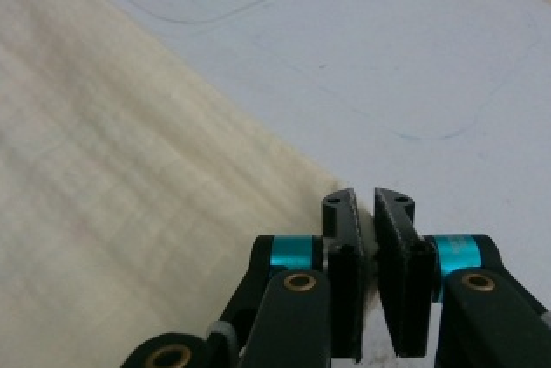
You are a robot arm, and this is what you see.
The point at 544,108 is 0 mm above the tabletop.
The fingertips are 25 mm off the tabletop.
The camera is 121 mm above the tabletop.
